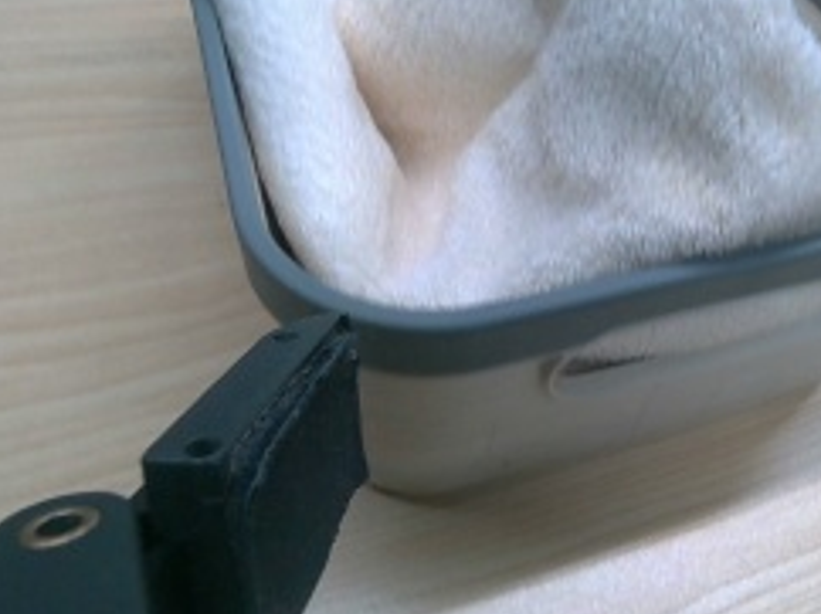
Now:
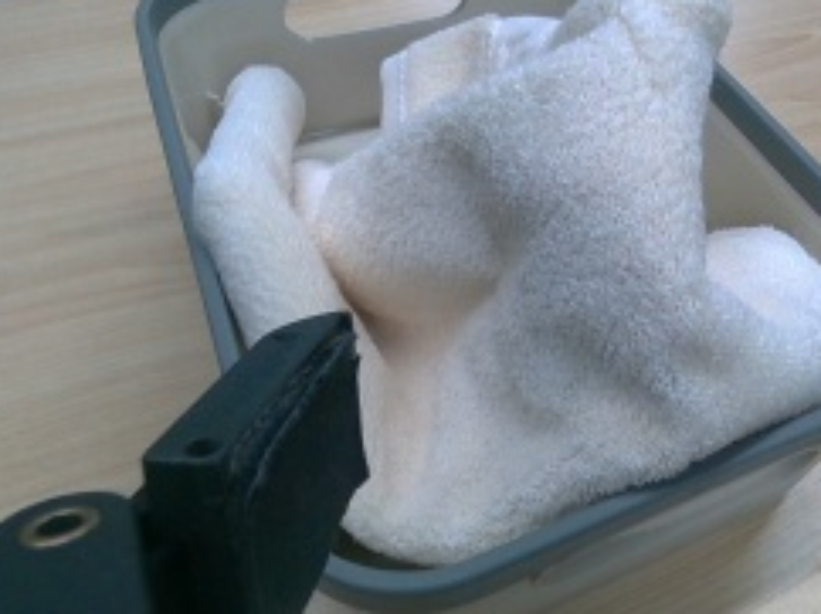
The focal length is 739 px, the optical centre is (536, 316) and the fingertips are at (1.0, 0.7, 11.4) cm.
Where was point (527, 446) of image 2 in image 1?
[555, 226]
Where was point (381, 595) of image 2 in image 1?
[379, 331]
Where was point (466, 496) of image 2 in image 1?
[479, 275]
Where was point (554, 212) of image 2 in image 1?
out of view
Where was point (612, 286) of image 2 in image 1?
out of view
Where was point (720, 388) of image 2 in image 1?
[793, 142]
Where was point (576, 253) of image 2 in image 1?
out of view
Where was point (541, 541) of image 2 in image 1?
[567, 299]
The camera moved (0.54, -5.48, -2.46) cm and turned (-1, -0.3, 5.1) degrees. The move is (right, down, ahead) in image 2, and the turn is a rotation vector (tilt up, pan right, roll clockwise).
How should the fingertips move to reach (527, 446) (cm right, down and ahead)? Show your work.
Same point in image 1: (555, 226)
Lens distortion: small
With the camera's turn undone = (555, 226) rotated by (1, 0.3, -5.1) degrees = (550, 211)
Parallax in y = 211 - 446 = -235 px
Pixels from centre = 211 - 316 = -105 px
Depth = (focal length * move down - pixels from centre * move ahead) / parallax = (739 * (-5.48) - (-105) * (-2.46)) / (-235) = (-4049.72 - 258.3) / (-235) = -4308.02 / (-235) = 18.3 cm
Right of the camera = (x - centre x) * depth / focal length = (527 - 536) * 18.3 / 739 = -0.2 cm
Down from the camera = (y - centre y) * depth / focal length = (446 - 316) * 18.3 / 739 = 3.2 cm
From the fingertips = (right, down, depth) - fingertips = (-0.2, 3.2, 18.3) - (1.0, 0.7, 11.4) = (-1.2, 2.5, 6.9) cm
Between the fingers? no
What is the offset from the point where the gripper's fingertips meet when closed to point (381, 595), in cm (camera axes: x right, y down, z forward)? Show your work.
Same point in image 1: (379, 331)
Lens distortion: small
With the camera's turn undone = (379, 331) rotated by (1, 0.3, -5.1) degrees = (384, 332)
Parallax in y = 332 - 595 = -263 px
Pixels from centre = 332 - 316 = 16 px
Depth = (focal length * move down - pixels from centre * move ahead) / parallax = (739 * (-5.48) - 16 * (-2.46)) / (-263) = (-4049.72 - (-39.36)) / (-263) = -4010.36 / (-263) = 15.2 cm
Right of the camera = (x - centre x) * depth / focal length = (381 - 536) * 15.2 / 739 = -3.2 cm
Down from the camera = (y - centre y) * depth / focal length = (595 - 316) * 15.2 / 739 = 5.7 cm
From the fingertips = (right, down, depth) - fingertips = (-3.2, 5.7, 15.2) - (1.0, 0.7, 11.4) = (-4.2, 5.0, 3.8) cm
Between the fingers? no
